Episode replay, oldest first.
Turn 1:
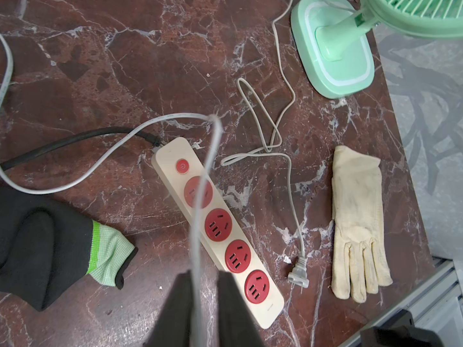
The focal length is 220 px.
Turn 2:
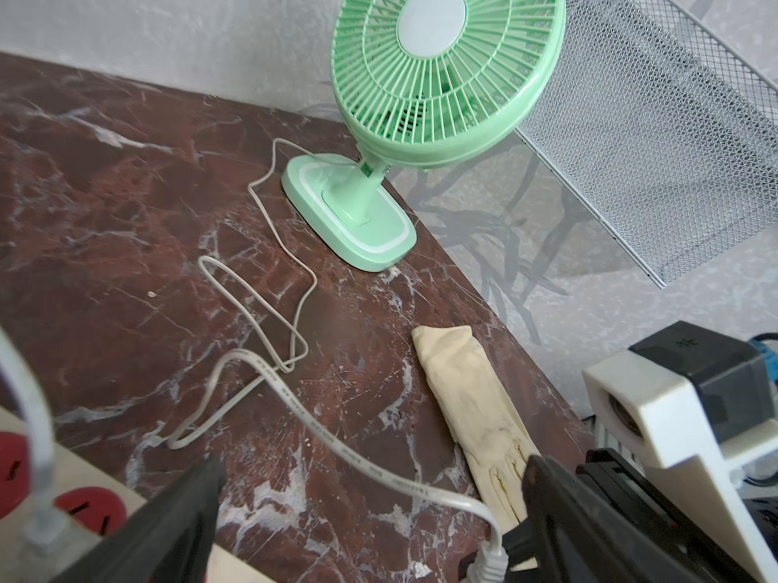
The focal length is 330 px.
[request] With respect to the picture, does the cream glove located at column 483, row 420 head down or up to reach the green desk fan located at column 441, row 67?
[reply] up
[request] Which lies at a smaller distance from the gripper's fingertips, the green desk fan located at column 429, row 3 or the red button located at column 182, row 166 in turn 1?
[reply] red button
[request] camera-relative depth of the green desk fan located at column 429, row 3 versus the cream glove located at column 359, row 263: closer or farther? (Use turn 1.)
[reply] closer
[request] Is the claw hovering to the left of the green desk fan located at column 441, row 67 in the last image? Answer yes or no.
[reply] Yes.
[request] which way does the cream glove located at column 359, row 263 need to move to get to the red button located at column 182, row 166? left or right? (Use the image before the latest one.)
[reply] left
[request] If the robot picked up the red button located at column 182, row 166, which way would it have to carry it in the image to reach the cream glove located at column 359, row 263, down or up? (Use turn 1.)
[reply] down
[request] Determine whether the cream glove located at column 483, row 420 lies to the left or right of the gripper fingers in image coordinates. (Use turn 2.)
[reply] right
